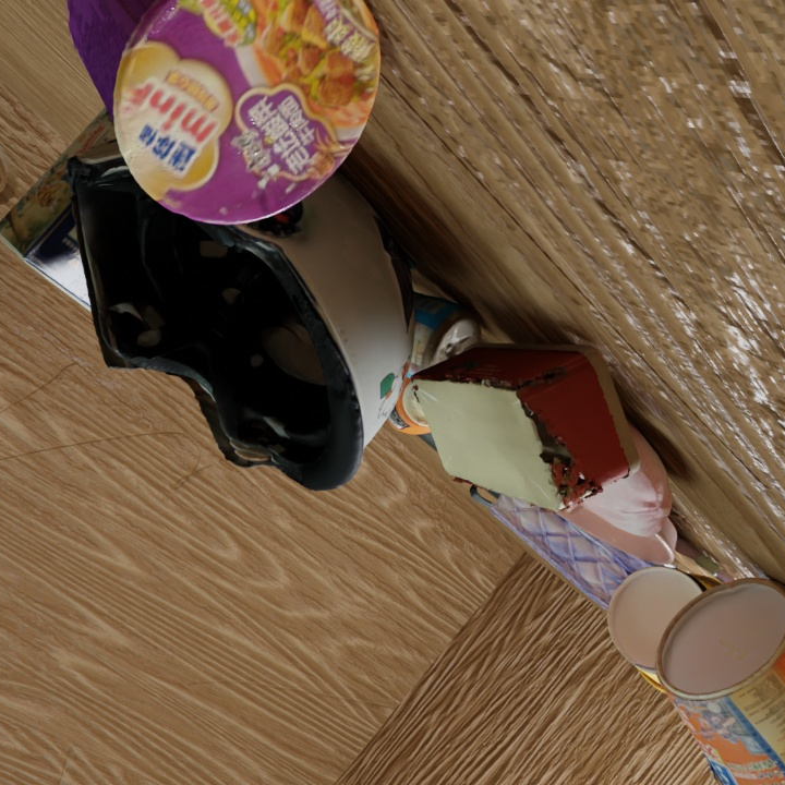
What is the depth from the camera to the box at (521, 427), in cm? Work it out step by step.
Edges: (412, 418), (626, 418)
Actual span parallel to the image plane ~ 13.7 cm
Span in the image = 626 - 412 = 214 px
Focal length ~ 1000 px
Distance from the camera = focal length * actual span / span in the image = 1000 * 13.7 / 214 = 64.0 cm
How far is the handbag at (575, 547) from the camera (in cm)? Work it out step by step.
Edges: (478, 497), (629, 575)
Actual span parallel to the image plane ~ 18.2 cm
Span in the image = sqrt((629 - 478)**2 + (575 - 497)**2) = 170 px
Distance from the camera = focal length * actual span / span in the image = 1000 * 18.2 / 170 = 107.1 cm
